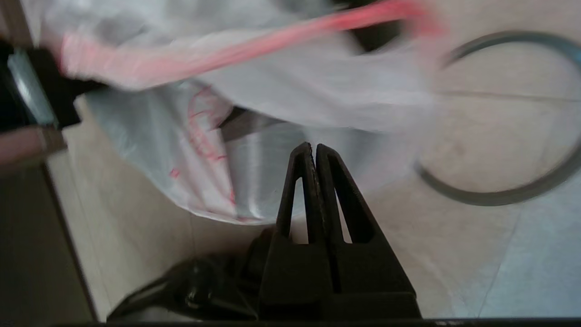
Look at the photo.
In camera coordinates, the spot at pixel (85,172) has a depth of 0.66 m.
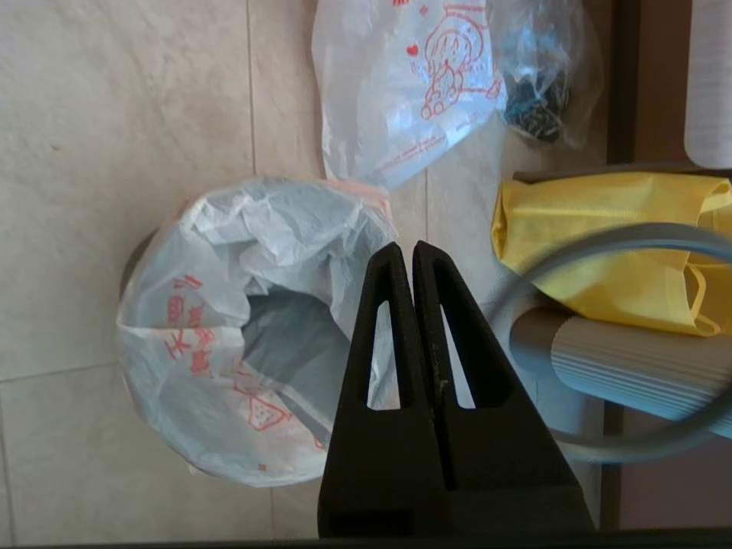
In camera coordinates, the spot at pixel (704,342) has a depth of 0.71 m.
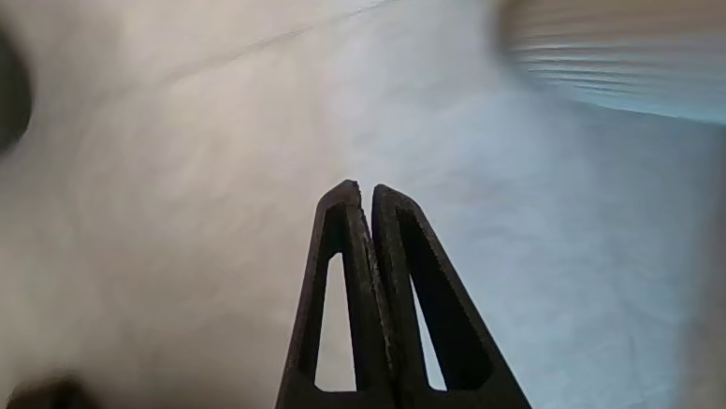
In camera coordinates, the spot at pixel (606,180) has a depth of 0.74 m.
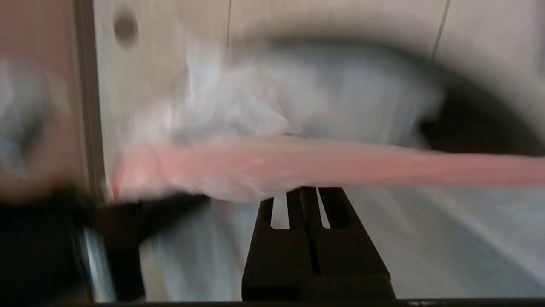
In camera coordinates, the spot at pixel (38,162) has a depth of 0.50 m.
